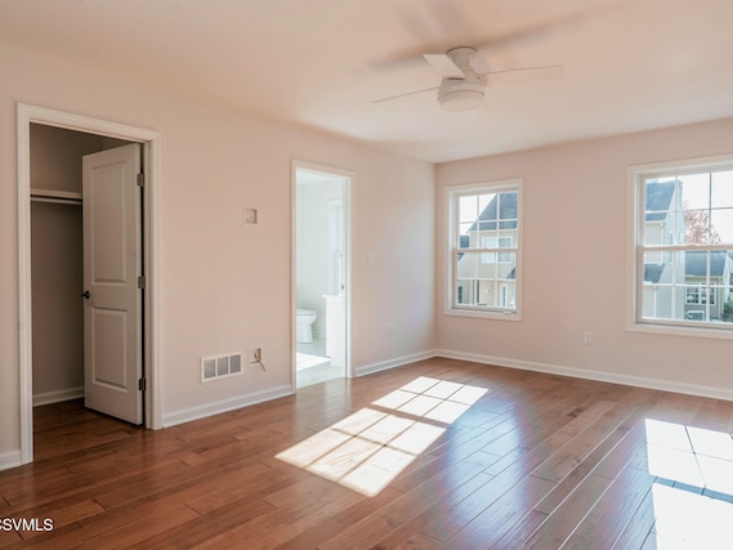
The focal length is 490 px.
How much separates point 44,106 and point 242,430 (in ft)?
8.22

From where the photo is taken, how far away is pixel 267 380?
4.37 metres

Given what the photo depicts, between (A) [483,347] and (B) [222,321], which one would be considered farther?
(A) [483,347]

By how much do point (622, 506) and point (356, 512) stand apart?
1.35 meters

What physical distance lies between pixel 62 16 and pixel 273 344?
286cm

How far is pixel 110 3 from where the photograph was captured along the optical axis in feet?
7.75

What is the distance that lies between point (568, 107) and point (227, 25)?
2.82m

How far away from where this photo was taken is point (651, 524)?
2.35 meters

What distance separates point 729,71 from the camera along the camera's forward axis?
3.35 meters

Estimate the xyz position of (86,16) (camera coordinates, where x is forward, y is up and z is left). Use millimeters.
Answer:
(2484, 1335, 1442)

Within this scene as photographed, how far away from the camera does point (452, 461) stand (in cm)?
305

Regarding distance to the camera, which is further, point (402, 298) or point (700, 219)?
point (402, 298)

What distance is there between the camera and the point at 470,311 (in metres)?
6.20

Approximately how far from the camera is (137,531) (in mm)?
2207

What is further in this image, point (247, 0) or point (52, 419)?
point (52, 419)

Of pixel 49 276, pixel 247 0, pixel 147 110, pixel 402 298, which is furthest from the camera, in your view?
pixel 402 298

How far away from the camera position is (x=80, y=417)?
12.5 feet

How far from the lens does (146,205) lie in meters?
3.57

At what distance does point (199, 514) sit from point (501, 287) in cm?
447

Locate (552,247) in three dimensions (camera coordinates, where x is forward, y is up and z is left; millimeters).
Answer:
(5480, 299, -2044)

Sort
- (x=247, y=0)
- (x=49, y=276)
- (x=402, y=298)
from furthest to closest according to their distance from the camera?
(x=402, y=298) → (x=49, y=276) → (x=247, y=0)

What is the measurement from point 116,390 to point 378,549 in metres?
2.62

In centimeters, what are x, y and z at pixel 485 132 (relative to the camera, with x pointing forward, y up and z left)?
(482, 139, -115)
